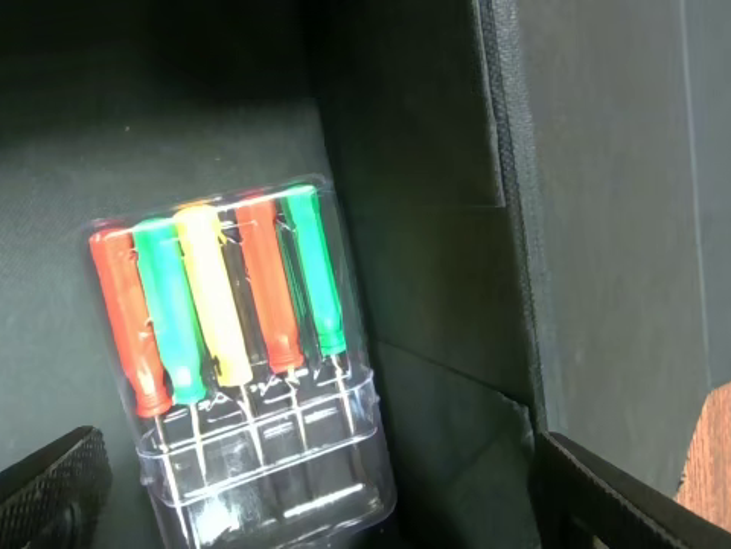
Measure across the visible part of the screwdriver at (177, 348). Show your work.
Real size ~ 1.1 cm
Edges: (159, 353), (201, 344)
Size in the image = sqrt((201 - 159)**2 + (353 - 344)**2) = 43 px
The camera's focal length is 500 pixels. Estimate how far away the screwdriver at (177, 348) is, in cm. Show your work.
Distance = focal length * real size / size in the image = 500 * 1.1 / 43 = 12.8 cm
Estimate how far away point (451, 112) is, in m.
0.10
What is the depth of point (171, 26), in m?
0.14
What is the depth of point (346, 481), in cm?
16.3
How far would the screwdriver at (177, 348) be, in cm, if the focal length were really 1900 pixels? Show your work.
Distance = focal length * real size / size in the image = 1900 * 1.1 / 43 = 48.6 cm
